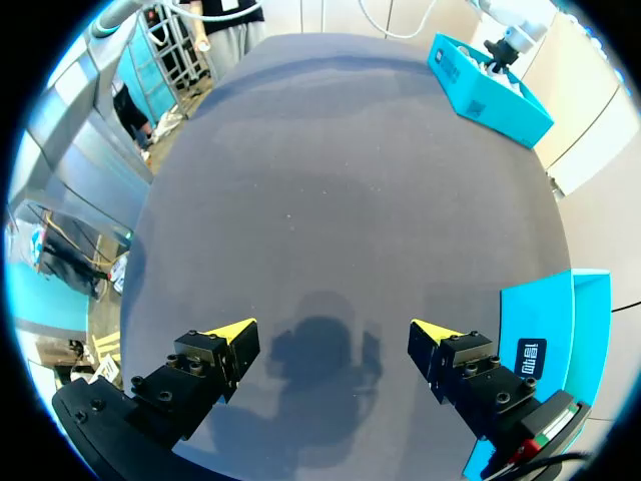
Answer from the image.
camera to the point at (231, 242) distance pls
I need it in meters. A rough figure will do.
0.26
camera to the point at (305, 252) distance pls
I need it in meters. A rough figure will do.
0.26
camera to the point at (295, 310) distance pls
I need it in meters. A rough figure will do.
0.24
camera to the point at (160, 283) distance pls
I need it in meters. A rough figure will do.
0.24
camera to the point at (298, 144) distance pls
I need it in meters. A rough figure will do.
0.32
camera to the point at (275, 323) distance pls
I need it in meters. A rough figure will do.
0.24
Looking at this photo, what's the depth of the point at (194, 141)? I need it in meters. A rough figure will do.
0.32
